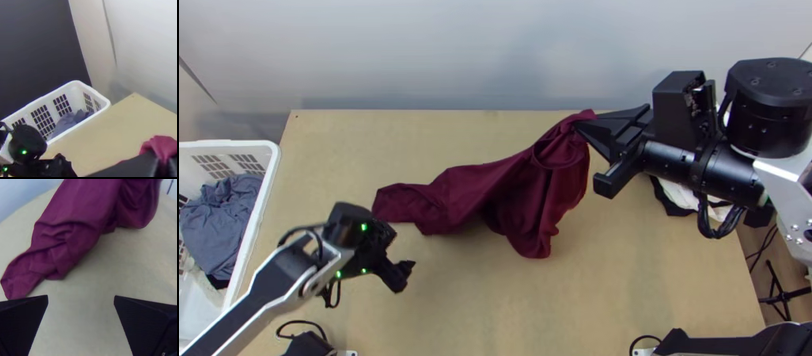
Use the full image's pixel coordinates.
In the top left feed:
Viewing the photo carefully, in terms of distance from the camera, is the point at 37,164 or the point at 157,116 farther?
the point at 157,116

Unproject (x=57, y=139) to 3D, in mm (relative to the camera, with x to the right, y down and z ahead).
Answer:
(-132, 203, 916)

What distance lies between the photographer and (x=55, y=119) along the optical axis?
131.6 cm

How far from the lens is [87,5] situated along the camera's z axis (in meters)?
1.43

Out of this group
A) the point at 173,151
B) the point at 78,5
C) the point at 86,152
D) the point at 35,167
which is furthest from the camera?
the point at 78,5

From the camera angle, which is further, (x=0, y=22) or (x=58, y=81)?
(x=58, y=81)

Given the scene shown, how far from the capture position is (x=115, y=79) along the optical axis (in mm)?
1502

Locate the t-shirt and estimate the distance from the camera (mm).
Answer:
[173,145], 87 mm

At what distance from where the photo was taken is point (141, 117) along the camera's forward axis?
2.860 feet

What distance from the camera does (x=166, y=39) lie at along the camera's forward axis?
879 millimetres

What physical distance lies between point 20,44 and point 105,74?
2.266 ft

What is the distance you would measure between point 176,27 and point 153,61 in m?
0.25

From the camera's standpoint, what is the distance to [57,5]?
1.68 meters

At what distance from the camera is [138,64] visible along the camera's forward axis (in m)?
1.15

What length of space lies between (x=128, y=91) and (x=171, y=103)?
390 millimetres

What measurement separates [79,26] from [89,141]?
1.08m

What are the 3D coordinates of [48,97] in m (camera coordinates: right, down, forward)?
(-0.227, 0.050, 1.271)

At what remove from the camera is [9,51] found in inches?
65.34
